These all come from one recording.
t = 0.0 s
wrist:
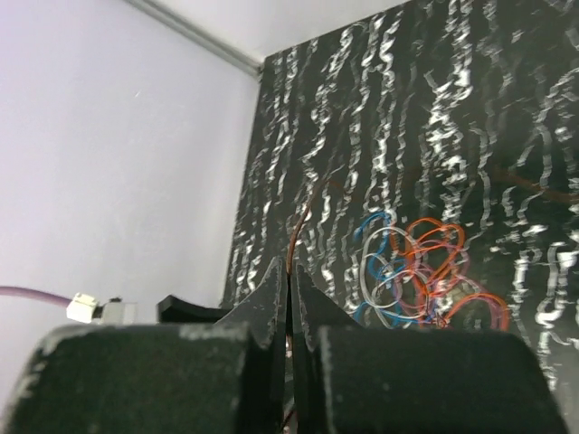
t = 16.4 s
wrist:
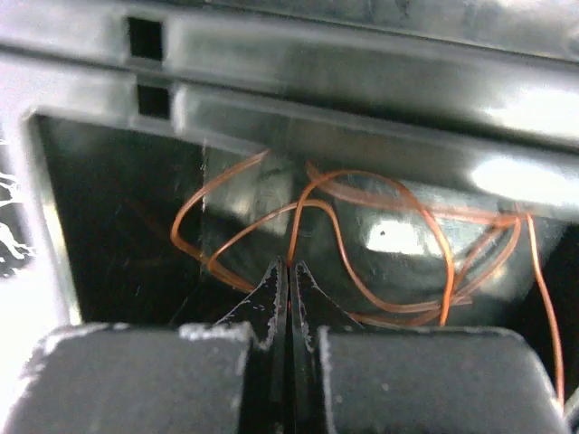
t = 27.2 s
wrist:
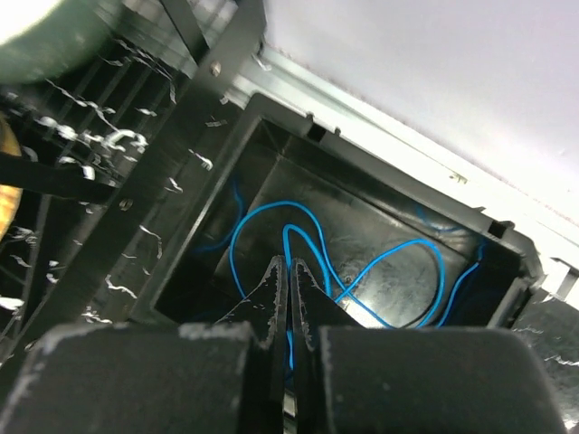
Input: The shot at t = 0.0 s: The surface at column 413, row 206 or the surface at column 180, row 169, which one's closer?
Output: the surface at column 413, row 206
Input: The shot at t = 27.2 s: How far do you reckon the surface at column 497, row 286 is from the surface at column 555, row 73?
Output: roughly 4.3 in
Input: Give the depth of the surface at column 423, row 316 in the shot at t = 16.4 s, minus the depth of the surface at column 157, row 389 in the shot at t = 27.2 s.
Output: 5.7 in
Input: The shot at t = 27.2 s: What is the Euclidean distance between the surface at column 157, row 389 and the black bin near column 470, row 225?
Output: roughly 5.9 in
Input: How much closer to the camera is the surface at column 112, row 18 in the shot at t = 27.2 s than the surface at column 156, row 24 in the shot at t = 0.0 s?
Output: 22.5 in
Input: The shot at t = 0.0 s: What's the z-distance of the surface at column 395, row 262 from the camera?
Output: roughly 22.8 in
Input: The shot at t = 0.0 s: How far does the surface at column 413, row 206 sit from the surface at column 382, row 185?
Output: roughly 2.7 in
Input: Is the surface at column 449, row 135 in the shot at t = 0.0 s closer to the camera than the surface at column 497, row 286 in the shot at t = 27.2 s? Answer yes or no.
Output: no
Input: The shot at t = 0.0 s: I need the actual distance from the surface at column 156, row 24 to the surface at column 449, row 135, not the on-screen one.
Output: roughly 26.5 in
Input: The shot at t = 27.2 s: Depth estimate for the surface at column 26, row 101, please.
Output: roughly 9.9 in
